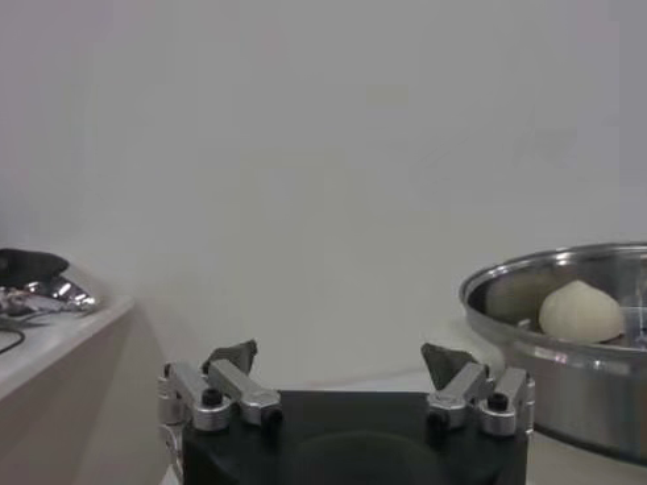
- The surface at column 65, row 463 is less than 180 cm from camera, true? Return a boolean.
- true
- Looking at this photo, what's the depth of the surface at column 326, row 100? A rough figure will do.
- About 66 cm from the camera.
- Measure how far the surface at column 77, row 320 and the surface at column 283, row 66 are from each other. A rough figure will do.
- 48 cm or so.
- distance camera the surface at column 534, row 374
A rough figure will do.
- The depth is 30 cm.
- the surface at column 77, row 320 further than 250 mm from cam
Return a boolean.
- true
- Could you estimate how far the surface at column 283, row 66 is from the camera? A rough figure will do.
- It's roughly 66 cm from the lens.
